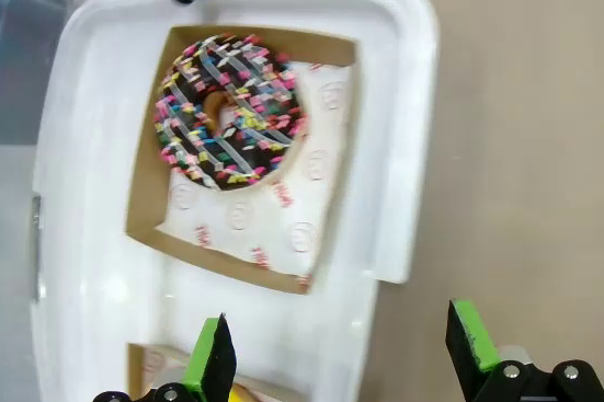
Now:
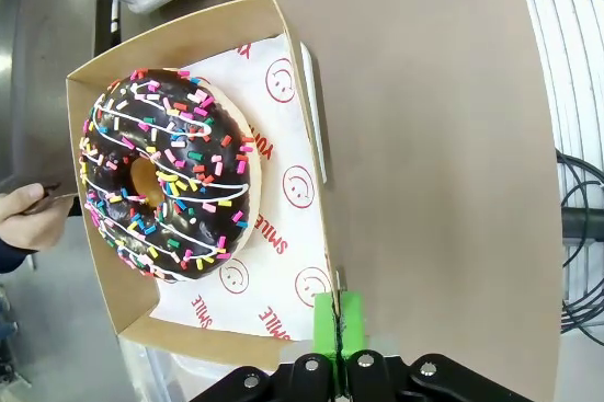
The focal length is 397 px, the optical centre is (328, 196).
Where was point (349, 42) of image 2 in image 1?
[503, 36]
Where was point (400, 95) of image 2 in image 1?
[568, 161]
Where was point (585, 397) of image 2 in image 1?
out of view
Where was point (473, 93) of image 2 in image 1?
out of view
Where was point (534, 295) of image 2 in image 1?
out of view
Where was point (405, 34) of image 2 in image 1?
[595, 63]
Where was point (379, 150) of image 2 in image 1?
[508, 245]
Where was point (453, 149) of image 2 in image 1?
out of view
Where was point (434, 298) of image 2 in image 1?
out of view
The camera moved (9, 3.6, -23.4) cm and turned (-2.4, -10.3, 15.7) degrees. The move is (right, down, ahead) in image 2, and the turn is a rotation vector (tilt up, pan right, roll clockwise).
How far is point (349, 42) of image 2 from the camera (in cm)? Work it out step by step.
Same point in image 1: (503, 36)
Lens distortion: too large to triangulate
Estimated depth: about 42.6 cm
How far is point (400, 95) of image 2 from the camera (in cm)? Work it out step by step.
Same point in image 1: (568, 161)
Lens distortion: too large to triangulate
Estimated depth: about 41.2 cm
